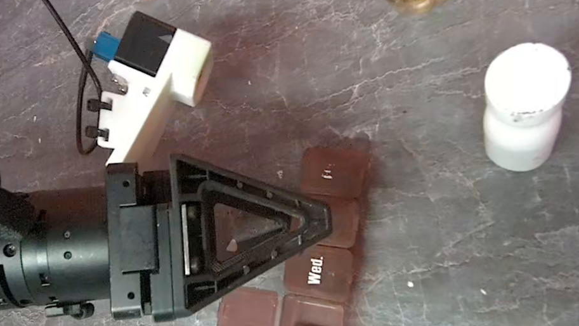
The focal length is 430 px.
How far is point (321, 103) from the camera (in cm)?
30.7
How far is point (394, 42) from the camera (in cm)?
29.4
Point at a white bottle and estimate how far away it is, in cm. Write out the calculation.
Pixel: (529, 71)
Edge pixels: (486, 97), (561, 115)
Apparent size = sqrt((561 - 486)^2 + (115 - 97)^2) = 77 px
True size ≈ 3.2 cm
Depth = focal length * true size / apparent size = 430 * 3.2 / 77 = 17.9 cm
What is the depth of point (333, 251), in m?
0.252
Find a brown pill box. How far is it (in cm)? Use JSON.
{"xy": [313, 319], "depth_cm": 24.9}
